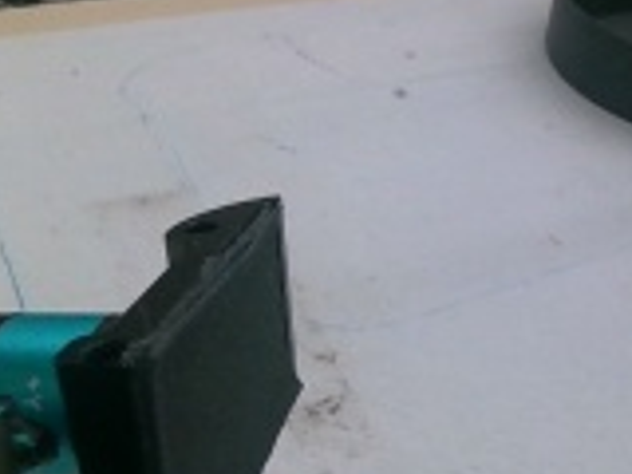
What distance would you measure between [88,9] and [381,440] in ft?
0.85

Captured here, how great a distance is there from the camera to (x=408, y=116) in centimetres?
31.8

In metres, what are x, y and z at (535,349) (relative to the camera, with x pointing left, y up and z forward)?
(-0.058, -0.030, 0.221)

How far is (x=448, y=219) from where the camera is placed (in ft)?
0.88

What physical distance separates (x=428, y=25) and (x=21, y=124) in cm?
17.2

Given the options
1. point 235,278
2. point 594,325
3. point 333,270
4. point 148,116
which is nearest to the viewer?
point 235,278

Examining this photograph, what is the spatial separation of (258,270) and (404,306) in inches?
5.55

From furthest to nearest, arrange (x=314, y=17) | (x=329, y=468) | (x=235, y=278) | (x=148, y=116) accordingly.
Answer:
(x=314, y=17) > (x=148, y=116) > (x=329, y=468) > (x=235, y=278)

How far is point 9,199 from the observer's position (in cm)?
27.8

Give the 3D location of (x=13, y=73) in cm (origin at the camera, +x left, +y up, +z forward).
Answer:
(10.6, 5.9, 34.0)

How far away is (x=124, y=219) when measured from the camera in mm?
269

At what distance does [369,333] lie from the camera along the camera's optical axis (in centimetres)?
22.7

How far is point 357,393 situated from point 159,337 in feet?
0.46

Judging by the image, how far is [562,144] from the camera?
0.994 ft

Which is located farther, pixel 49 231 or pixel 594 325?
pixel 49 231

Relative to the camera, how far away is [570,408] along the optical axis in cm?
20.4

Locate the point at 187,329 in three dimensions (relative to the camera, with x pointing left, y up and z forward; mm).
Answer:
(11, -8, 81)

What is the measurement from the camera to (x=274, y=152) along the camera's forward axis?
299 millimetres

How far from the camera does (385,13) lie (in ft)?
1.29

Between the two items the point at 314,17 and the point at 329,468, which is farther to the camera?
the point at 314,17

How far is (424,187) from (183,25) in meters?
0.15

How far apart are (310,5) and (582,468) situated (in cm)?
26.7

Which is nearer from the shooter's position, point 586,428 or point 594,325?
point 586,428
